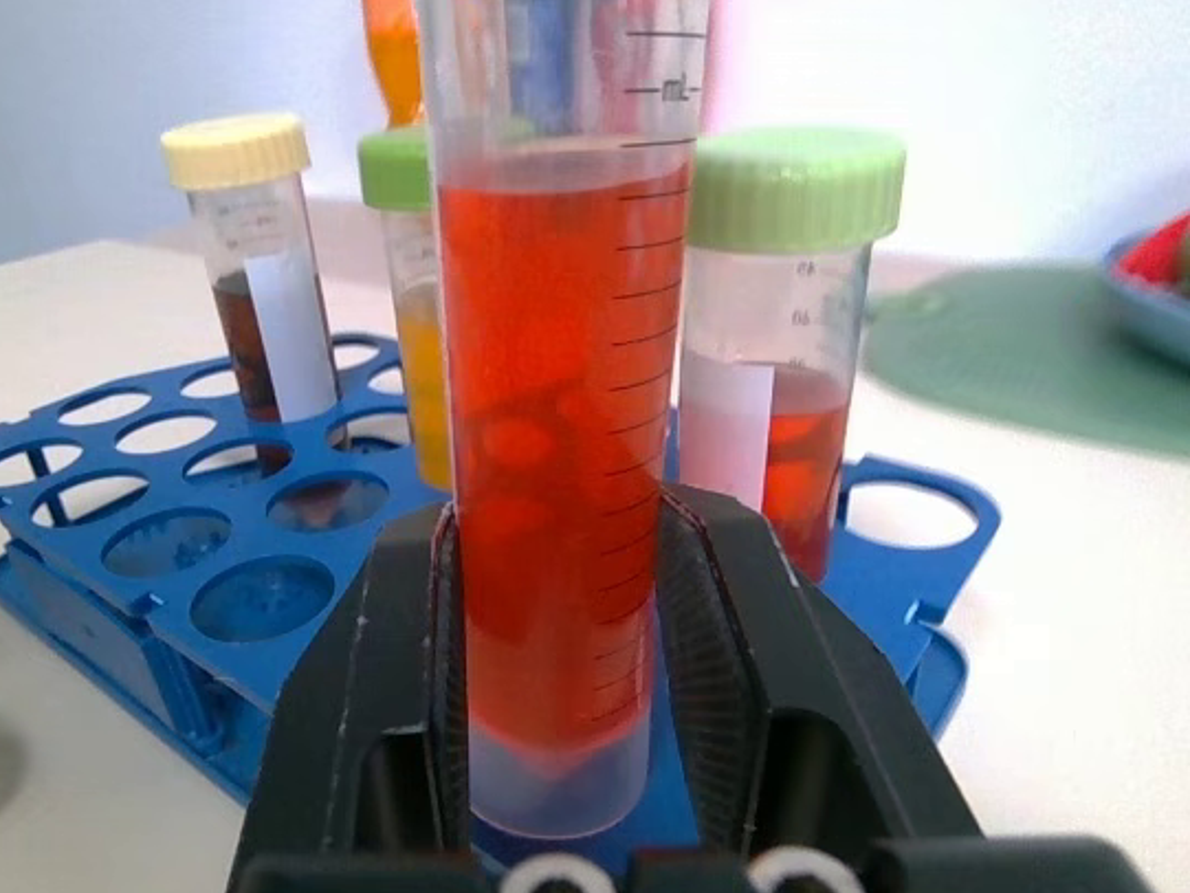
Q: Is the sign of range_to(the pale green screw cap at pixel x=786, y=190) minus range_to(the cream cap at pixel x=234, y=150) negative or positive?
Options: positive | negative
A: negative
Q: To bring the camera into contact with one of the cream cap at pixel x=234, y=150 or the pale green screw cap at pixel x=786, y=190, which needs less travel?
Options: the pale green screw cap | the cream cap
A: the pale green screw cap
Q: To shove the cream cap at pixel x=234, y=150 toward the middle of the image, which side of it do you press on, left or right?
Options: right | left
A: left
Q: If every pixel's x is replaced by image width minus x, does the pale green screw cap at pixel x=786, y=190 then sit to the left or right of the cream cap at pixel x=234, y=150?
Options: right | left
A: left
